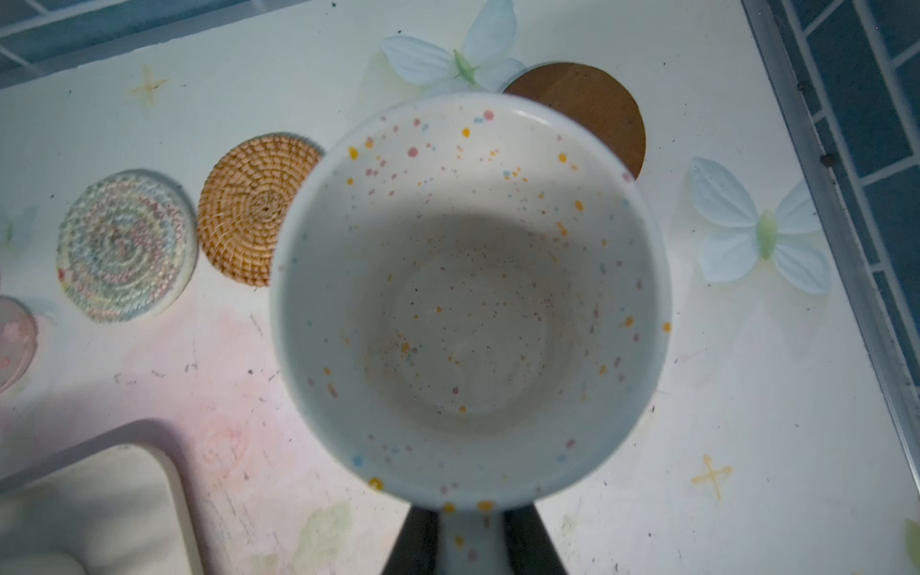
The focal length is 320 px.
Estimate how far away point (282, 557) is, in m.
0.216
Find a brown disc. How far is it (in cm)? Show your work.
Pixel: (576, 88)
Endpoints: (534, 68), (645, 141)
Size in the image = √((645 − 534)² + (141 − 68)²) = 133 px
Physical size ≈ 9.4 cm
Distance from the camera = focal length × physical size / size in the image = 320 × 9.4 / 133 = 22.6 cm
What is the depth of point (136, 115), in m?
0.258
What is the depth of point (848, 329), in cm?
21.4
